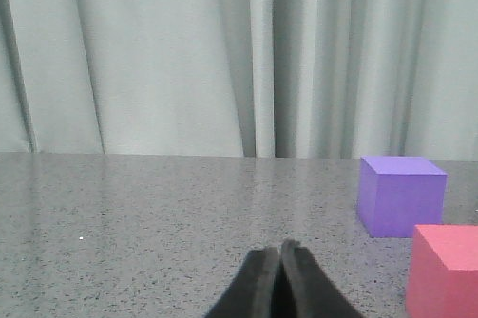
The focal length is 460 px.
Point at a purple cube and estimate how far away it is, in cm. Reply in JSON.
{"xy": [402, 189], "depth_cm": 40.1}
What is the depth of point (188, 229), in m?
0.418
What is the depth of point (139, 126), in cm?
65.7
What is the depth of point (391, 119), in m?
0.675
